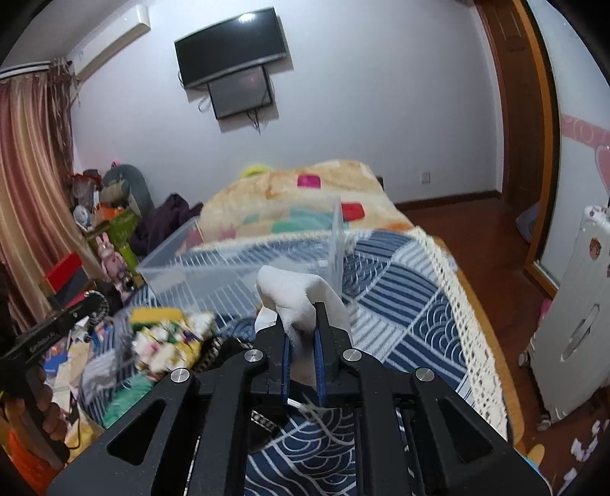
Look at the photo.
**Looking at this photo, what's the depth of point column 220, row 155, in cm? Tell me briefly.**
The distance from the camera to point column 220, row 155 is 148.7 centimeters.

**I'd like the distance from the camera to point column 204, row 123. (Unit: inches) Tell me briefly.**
In this image, the depth of point column 204, row 123 is roughly 53.5 inches.

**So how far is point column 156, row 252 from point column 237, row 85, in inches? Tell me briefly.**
Point column 156, row 252 and point column 237, row 85 are 54.8 inches apart.

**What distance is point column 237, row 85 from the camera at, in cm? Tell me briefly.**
In this image, the depth of point column 237, row 85 is roughly 117.6 centimeters.

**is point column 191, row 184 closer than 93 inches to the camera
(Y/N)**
Y.

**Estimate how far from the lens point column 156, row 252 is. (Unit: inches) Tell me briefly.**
Point column 156, row 252 appears at a camera distance of 11.6 inches.

